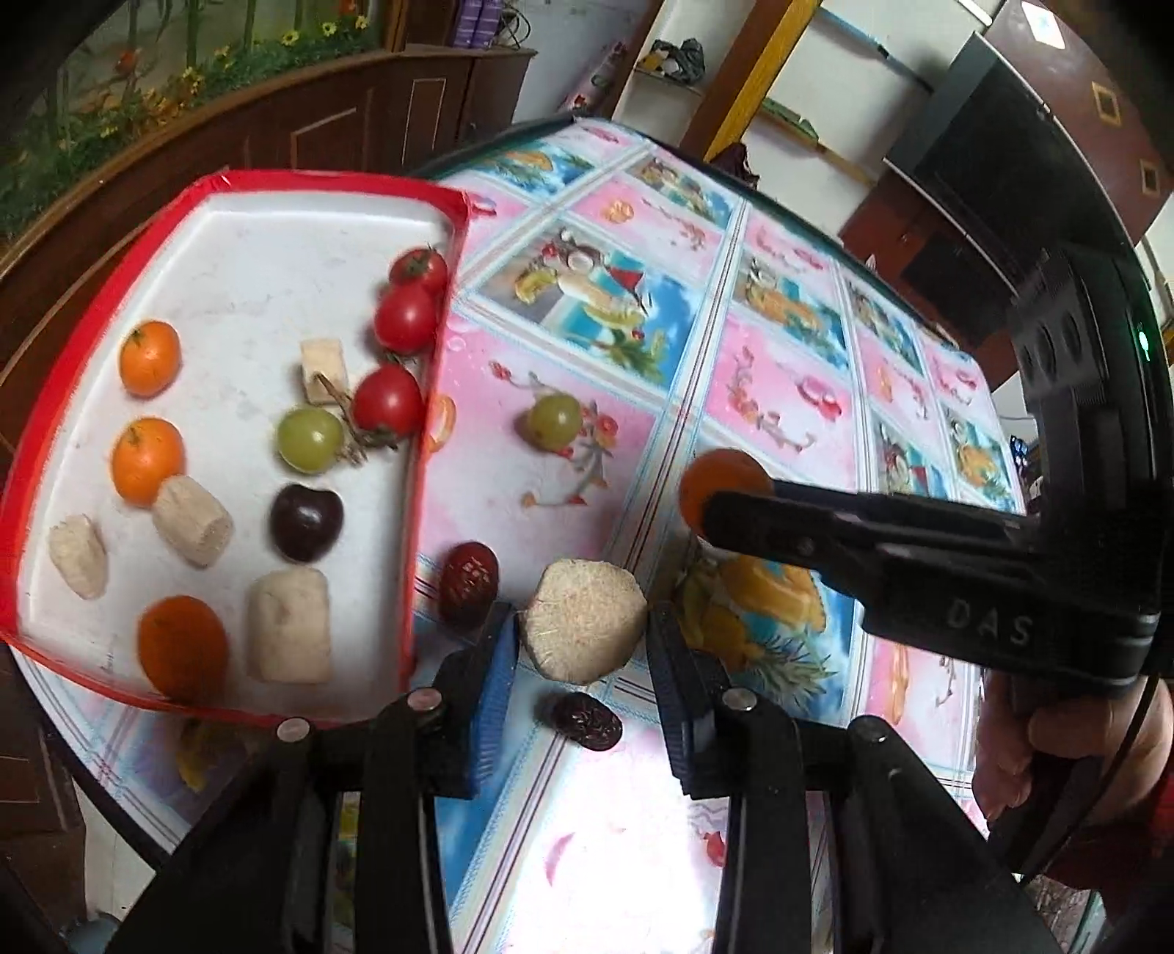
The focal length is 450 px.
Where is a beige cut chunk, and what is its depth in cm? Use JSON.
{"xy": [585, 617], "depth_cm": 11.3}
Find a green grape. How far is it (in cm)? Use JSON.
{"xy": [312, 435], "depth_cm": 14.1}
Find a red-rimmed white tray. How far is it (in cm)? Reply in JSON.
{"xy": [254, 263], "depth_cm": 18.1}
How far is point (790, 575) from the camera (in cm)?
21.0
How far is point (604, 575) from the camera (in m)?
0.119
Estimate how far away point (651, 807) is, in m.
0.141
